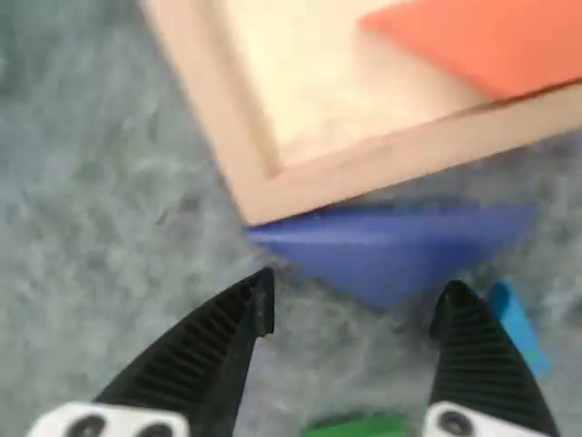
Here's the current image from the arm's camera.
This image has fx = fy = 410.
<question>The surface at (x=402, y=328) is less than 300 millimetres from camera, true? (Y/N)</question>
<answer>Y</answer>
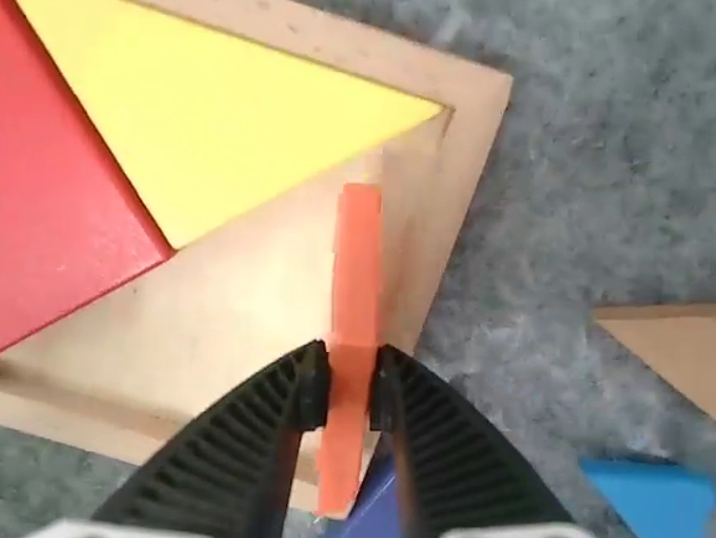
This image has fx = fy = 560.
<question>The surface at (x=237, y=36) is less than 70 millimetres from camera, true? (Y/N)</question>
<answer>N</answer>
